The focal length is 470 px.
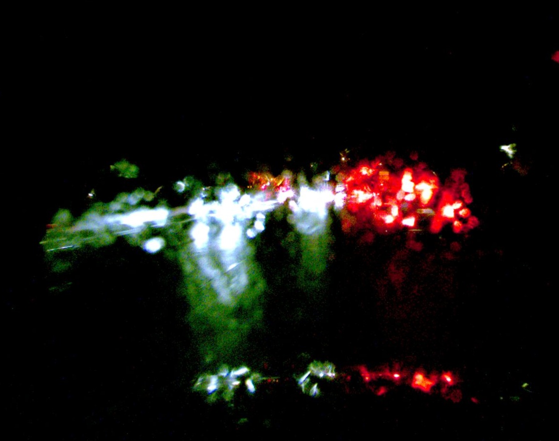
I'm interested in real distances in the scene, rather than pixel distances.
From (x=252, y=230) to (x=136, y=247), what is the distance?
225 inches

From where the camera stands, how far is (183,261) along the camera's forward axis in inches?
424

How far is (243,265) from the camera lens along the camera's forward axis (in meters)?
10.1

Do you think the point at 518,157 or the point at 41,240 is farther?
the point at 518,157

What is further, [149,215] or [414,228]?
[149,215]

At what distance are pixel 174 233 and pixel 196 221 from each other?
6.22 metres

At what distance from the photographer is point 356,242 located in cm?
1406

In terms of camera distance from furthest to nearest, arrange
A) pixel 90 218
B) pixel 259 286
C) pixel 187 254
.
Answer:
pixel 90 218
pixel 187 254
pixel 259 286

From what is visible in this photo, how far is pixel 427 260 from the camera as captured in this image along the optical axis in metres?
10.2

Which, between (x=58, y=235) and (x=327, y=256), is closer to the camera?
(x=58, y=235)

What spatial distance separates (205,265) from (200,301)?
3382 mm

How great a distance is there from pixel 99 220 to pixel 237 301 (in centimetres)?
1154

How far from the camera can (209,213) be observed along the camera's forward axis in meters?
24.4

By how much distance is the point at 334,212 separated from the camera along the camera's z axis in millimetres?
47157

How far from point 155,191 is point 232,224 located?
5176cm

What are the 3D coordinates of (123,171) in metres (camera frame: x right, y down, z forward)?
(-20.95, -6.74, 67.25)

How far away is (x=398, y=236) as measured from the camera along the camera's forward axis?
12.7 metres

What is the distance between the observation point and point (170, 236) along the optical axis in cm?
1648

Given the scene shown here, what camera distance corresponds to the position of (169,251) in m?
12.4

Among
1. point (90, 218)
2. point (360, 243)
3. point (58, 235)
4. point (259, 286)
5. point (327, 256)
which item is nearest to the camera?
point (259, 286)

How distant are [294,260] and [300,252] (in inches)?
54.5

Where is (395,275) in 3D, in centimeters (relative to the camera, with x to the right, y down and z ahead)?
(212, 99, 838)

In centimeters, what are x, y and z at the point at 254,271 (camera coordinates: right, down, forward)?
(-44, 96, 926)
